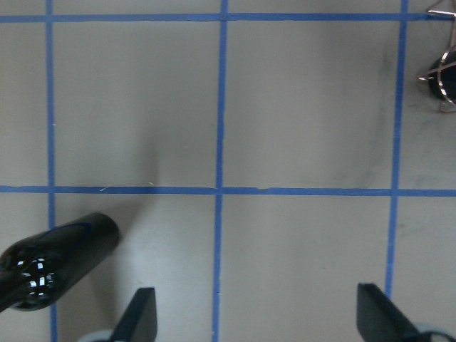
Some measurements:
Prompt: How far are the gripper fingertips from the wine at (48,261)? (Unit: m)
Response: 0.243 meters

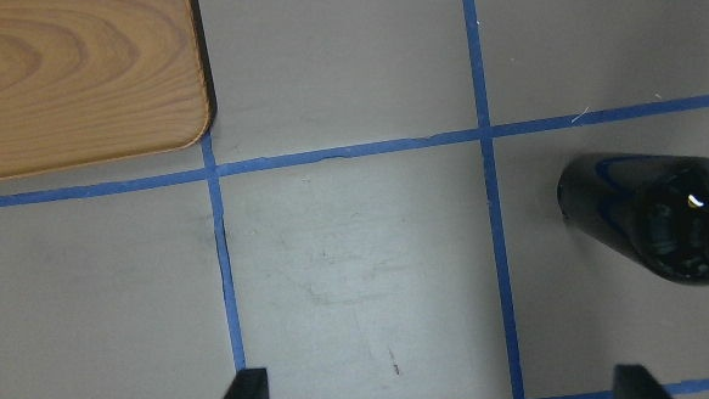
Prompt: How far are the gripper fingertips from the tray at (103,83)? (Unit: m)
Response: 0.448 meters

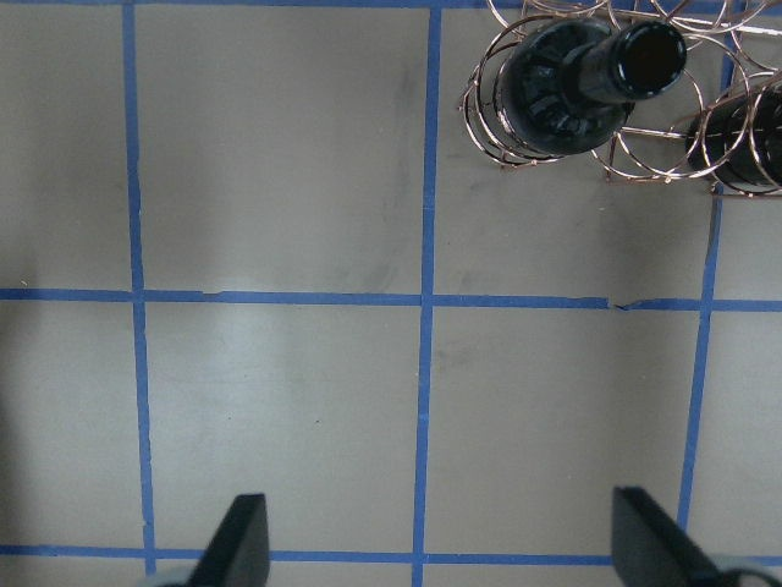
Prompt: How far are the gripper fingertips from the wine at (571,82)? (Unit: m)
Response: 0.199 meters

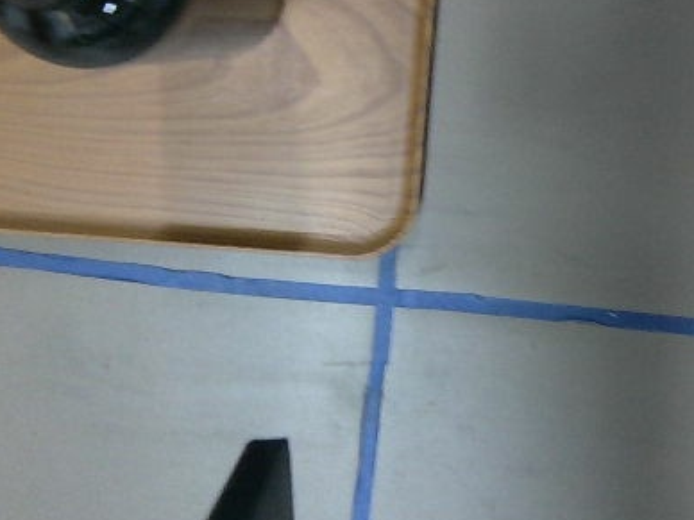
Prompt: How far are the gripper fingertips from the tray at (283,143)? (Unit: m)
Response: 0.299 meters

